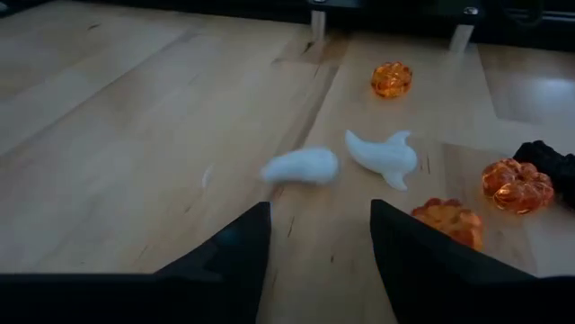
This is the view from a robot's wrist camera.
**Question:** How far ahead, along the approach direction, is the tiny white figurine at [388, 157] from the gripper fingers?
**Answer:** 1.0 in more.

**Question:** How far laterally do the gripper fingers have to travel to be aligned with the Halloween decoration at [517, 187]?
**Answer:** Looks like 2.9 in right.

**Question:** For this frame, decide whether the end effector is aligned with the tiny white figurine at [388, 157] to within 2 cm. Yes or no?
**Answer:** No

